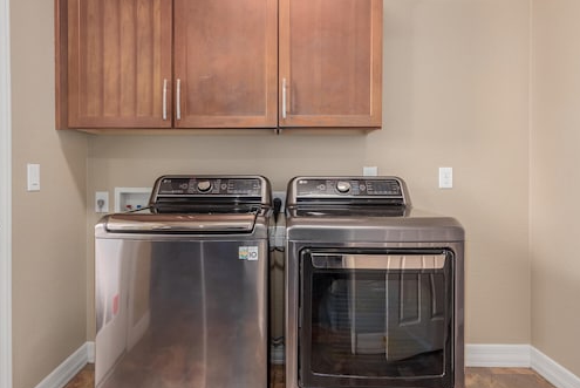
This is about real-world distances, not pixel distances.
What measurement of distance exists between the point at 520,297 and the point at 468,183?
0.73 meters

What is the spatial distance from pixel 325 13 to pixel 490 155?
1.28 metres

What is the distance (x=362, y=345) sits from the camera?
1.53 metres

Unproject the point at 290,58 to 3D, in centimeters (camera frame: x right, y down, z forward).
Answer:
(0, -69, 188)

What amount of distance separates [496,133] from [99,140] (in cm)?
236

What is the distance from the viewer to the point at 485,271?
7.65 ft

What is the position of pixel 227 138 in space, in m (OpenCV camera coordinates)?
(-0.38, -0.33, 2.25)

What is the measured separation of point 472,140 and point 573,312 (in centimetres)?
101

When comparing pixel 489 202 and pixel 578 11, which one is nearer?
pixel 578 11

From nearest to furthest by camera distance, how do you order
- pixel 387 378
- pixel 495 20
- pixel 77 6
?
pixel 387 378 < pixel 77 6 < pixel 495 20

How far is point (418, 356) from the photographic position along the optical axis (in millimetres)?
1531

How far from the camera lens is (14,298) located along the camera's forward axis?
163 cm

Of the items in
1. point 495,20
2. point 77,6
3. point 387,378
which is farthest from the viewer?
point 495,20

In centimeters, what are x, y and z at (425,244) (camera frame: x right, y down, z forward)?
(52, 19, 150)

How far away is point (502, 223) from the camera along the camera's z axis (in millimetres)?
2308

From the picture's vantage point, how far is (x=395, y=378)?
1.53 meters

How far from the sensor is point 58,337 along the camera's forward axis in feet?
6.48

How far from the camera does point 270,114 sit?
191cm

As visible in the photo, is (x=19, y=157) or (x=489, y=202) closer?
(x=19, y=157)

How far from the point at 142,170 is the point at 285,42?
3.70ft

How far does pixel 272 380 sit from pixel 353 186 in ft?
3.72

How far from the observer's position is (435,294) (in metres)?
1.52

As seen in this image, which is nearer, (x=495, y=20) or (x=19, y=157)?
(x=19, y=157)
